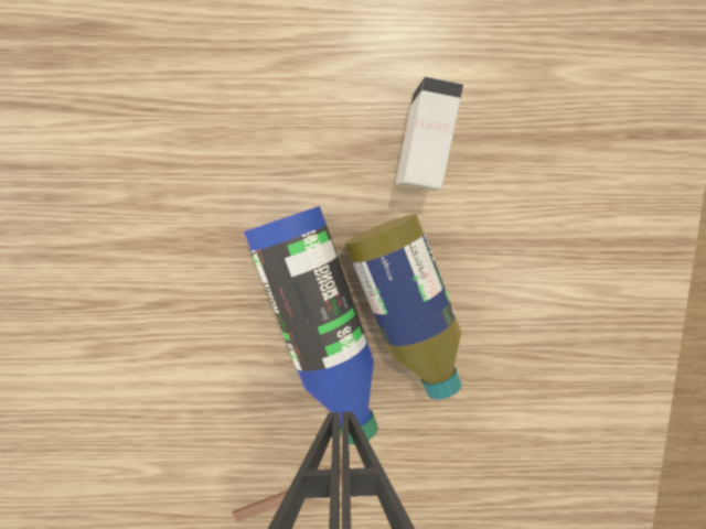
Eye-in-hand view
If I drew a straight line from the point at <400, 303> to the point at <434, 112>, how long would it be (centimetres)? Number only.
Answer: 13.3
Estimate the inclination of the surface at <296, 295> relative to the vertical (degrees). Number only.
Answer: 80
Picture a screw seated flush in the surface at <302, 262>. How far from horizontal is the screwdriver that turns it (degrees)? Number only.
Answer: 76
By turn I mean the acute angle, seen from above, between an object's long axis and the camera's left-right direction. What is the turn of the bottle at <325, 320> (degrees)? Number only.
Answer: 71
